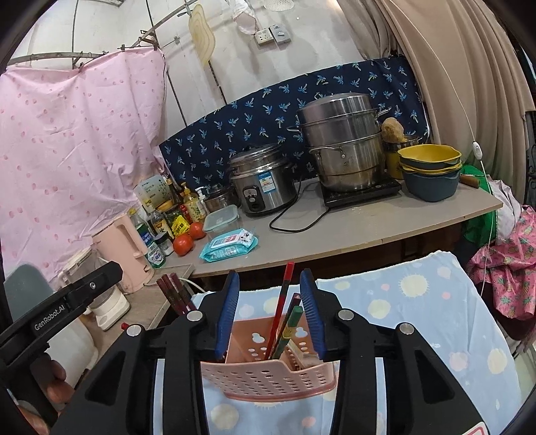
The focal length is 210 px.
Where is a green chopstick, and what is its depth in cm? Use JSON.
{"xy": [296, 313], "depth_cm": 14.4}
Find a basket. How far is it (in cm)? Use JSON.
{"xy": [246, 378], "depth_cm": 19.8}
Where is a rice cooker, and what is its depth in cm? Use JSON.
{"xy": [261, 174], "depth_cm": 75.7}
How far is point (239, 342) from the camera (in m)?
0.25
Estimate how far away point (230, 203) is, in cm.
101.6
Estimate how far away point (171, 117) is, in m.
1.06
